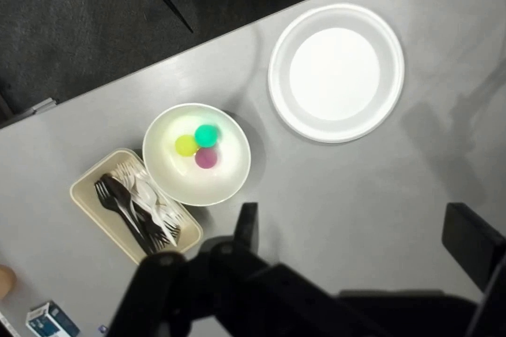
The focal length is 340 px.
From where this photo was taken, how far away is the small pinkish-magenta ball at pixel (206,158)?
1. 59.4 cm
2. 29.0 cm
1

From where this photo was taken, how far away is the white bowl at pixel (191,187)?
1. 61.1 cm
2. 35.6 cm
1

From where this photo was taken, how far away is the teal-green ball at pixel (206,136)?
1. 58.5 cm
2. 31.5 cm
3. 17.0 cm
1

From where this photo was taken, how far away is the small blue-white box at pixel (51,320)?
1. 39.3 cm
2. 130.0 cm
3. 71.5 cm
3

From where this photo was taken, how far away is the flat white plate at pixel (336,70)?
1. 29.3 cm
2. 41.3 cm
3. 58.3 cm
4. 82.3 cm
3

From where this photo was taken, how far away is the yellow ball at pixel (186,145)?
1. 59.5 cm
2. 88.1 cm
1

